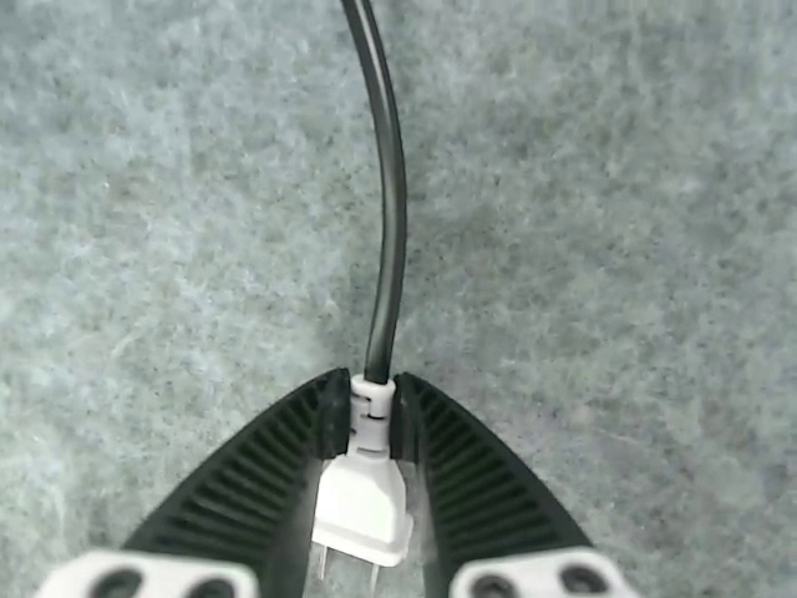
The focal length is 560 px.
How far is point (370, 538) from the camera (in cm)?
12.2
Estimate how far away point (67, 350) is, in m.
0.128
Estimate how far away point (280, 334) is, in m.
0.126
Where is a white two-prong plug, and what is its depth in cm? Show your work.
Location: (364, 522)
Edges: (357, 557), (386, 383)
Size in pixels = √((386 - 357)² + (557 - 383)²) = 176 px
Actual size ≈ 4.0 cm
Distance from the camera = focal length · actual size / size in pixels = 560 · 4.0 / 176 = 12.7 cm
